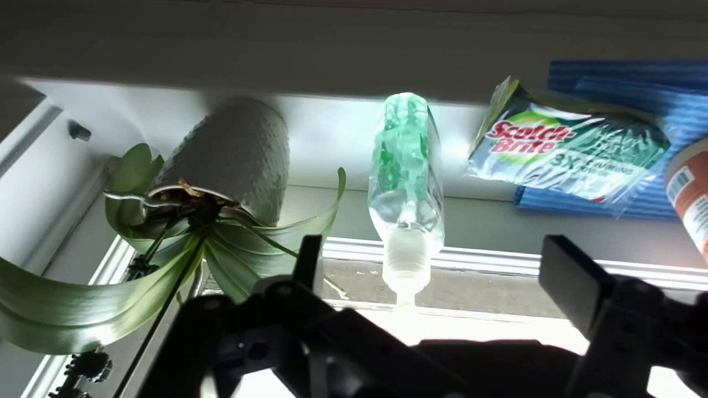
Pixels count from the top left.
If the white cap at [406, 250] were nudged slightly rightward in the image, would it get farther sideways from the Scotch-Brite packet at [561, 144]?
No
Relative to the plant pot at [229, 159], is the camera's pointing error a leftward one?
No
